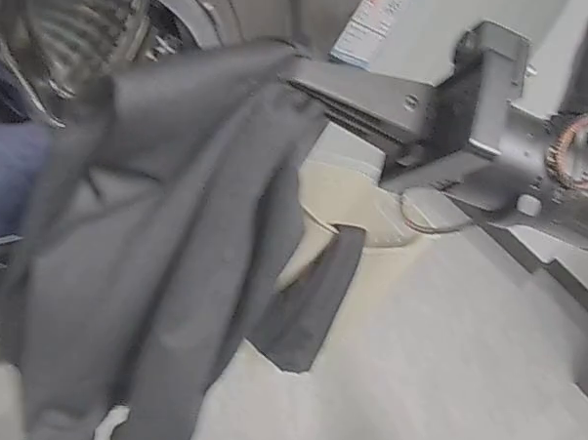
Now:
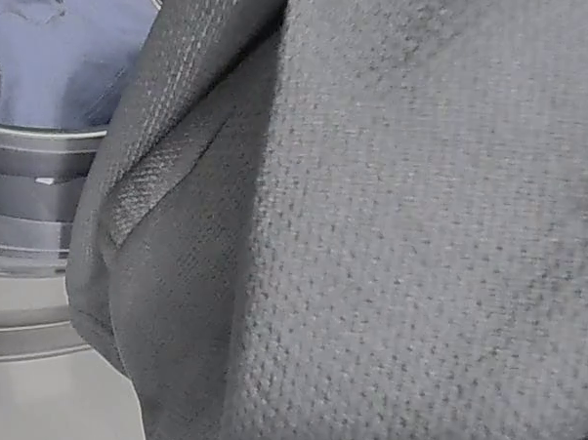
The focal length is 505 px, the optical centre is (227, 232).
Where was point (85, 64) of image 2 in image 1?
[1, 188]
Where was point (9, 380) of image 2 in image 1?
out of view
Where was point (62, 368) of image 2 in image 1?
out of view
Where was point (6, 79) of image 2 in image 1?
out of view
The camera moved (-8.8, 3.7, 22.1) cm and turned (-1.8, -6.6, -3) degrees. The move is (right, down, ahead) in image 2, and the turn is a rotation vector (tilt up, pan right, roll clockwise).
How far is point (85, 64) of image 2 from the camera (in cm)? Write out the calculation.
In image 1: (1, 188)
Lens distortion: too large to triangulate
Estimated depth ≈ 32.5 cm
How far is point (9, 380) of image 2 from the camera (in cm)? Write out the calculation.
In image 1: out of view, so can't triangulate
Estimated depth ≈ 27.2 cm
